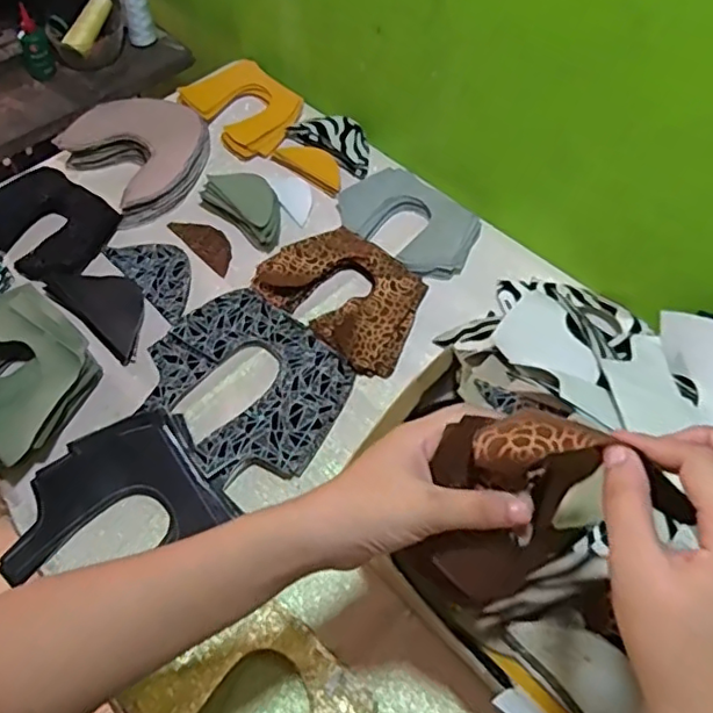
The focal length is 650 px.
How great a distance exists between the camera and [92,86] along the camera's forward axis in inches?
35.43

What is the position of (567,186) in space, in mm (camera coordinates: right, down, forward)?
(216, -183, 713)

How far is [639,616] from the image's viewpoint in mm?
311

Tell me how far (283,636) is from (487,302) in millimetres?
388

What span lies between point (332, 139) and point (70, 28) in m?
0.465

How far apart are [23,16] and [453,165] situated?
2.146ft

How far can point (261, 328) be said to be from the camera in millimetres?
687

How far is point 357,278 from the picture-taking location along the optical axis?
0.752 meters

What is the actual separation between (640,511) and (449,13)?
1.720 ft

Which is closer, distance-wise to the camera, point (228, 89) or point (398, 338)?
point (398, 338)

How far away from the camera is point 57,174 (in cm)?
77.7

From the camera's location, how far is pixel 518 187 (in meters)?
0.754

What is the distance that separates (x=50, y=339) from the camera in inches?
24.17

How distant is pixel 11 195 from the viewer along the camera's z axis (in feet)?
2.432

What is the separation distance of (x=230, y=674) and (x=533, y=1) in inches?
24.63

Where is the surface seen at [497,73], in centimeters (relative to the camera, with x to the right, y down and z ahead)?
(14.5, -29.4, 67.0)

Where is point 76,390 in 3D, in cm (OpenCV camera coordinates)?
(-27.6, 3.4, 61.9)

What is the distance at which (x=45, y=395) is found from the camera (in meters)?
0.594

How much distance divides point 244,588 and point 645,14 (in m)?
0.527

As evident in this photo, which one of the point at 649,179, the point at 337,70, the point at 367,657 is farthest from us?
the point at 337,70

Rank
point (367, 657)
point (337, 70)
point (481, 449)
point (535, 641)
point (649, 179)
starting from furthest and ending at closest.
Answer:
point (337, 70) > point (649, 179) > point (367, 657) > point (535, 641) > point (481, 449)

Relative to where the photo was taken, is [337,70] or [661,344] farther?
[337,70]

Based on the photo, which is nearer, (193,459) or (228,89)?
(193,459)
